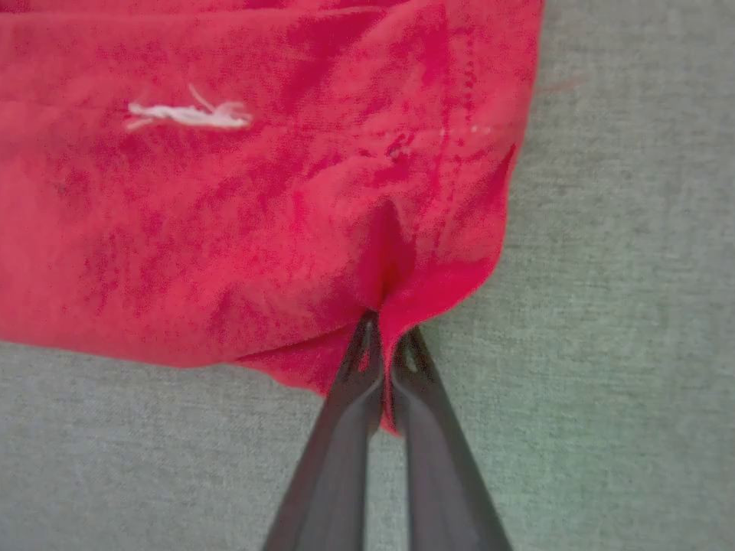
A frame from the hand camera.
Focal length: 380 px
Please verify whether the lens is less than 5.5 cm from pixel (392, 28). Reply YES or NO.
NO
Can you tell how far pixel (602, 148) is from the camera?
8 cm
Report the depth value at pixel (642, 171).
8 cm
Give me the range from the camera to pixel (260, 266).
9 cm
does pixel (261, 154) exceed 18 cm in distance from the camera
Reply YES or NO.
NO
